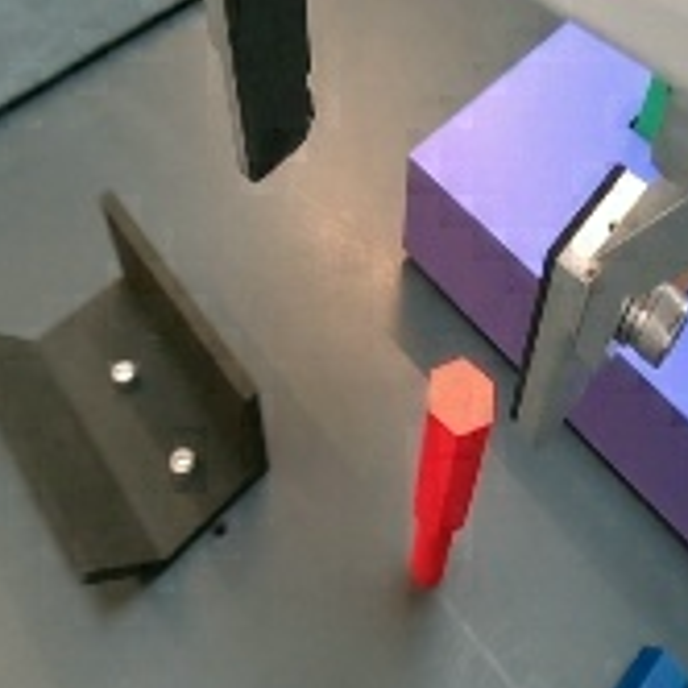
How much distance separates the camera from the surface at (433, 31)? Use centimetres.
It's about 46.6 cm away.

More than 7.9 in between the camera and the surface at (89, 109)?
yes

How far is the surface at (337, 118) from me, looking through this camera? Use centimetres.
It's roughly 42.2 cm from the lens.

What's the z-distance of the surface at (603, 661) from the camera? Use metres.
Estimated at 0.260 m.

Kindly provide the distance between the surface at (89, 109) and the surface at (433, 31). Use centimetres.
I get 23.7 cm.

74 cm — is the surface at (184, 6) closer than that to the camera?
yes

